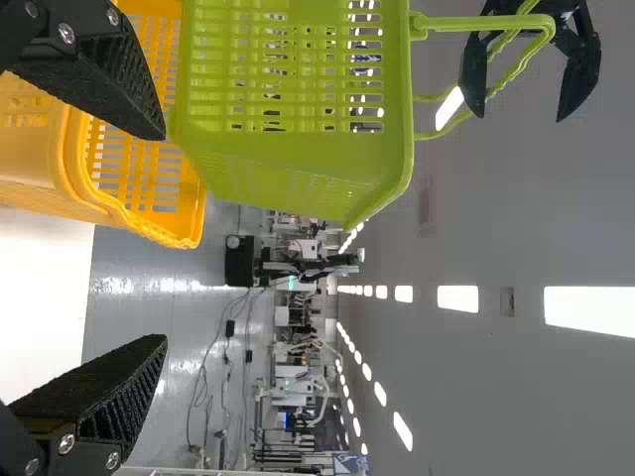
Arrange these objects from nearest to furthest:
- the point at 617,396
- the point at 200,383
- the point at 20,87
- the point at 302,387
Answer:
the point at 20,87 → the point at 617,396 → the point at 200,383 → the point at 302,387

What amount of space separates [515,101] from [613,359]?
223.4 cm

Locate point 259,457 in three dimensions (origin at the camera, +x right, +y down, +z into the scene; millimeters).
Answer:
(-1126, 4015, 6996)

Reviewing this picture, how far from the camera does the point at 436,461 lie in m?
5.026

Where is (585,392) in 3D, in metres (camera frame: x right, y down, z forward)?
(1.651, 0.983, 2.423)

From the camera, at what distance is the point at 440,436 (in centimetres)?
493.5

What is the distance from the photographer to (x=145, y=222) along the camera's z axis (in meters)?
0.326

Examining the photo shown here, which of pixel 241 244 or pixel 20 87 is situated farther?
pixel 241 244

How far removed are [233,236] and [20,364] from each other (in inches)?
162.07

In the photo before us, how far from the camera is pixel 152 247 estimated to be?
8.222 ft

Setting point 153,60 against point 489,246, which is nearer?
point 153,60

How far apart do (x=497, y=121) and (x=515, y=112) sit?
333 millimetres

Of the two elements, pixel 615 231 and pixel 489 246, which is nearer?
pixel 615 231

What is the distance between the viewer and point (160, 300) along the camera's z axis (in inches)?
104.79

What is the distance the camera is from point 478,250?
13.285ft

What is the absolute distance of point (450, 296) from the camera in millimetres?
4731

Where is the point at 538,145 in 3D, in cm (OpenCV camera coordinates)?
(169.6, -71.3, 304.5)

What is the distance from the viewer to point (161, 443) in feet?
8.963

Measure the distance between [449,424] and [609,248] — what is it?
3.213 metres

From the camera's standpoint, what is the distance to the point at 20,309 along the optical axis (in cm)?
44.9

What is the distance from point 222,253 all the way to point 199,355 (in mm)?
1181

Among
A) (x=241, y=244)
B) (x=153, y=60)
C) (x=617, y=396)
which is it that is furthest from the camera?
(x=241, y=244)

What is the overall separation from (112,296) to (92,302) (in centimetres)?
18.7
